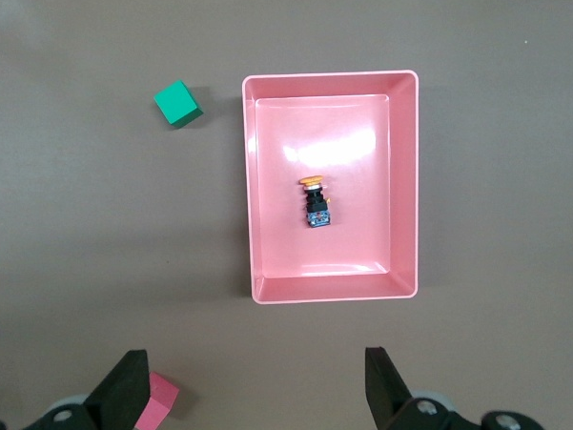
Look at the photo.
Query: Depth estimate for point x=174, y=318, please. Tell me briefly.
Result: Depth: 0.633 m.
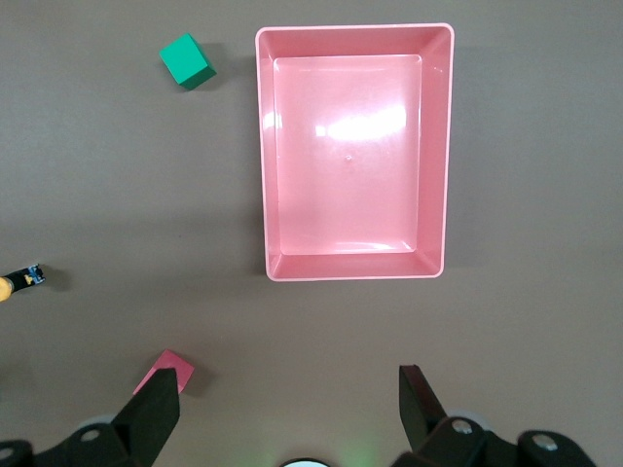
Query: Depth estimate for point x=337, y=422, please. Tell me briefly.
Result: Depth: 0.670 m.
